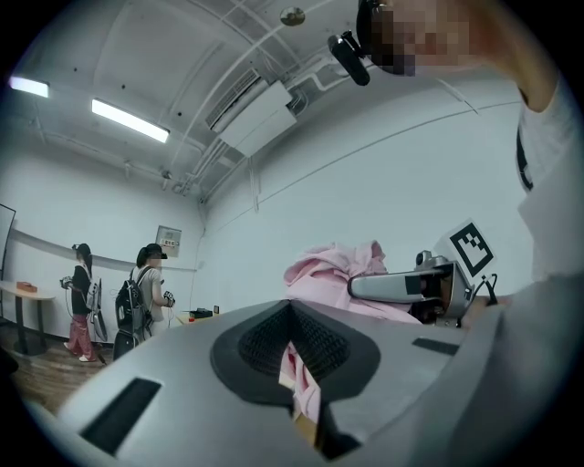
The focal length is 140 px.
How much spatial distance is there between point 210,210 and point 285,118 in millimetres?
2346

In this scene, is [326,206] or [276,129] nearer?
[326,206]

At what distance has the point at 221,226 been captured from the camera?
2217 mm

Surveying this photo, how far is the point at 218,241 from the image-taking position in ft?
7.067

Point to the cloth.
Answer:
(333,269)

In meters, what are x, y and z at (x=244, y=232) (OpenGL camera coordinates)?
(-0.639, 0.006, -1.773)

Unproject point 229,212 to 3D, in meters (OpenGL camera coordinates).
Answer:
(-1.039, 0.340, -2.156)

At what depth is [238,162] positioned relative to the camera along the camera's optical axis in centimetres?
211.2

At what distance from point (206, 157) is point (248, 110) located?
3.852 ft

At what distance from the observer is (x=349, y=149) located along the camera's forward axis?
3.780ft

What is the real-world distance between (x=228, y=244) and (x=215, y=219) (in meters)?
0.824

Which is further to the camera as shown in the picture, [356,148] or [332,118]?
[332,118]

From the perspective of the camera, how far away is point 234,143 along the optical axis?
5.092 feet

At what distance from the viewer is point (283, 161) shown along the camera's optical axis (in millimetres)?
1662

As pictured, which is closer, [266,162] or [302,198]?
[302,198]

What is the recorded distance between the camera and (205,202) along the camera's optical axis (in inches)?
111.82

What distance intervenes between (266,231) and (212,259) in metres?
1.364

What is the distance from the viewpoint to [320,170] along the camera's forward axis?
1290 mm
